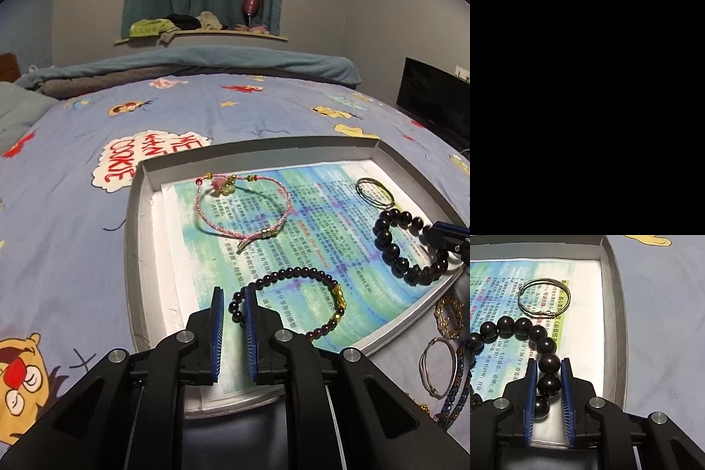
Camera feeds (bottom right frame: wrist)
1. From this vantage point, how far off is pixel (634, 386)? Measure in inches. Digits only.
5.4
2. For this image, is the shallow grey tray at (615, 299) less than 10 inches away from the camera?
Yep
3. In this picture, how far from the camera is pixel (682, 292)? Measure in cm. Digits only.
19.9
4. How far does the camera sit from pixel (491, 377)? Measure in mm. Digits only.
130
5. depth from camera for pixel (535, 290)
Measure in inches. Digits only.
7.0
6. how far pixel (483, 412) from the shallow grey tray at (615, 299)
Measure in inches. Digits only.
4.6
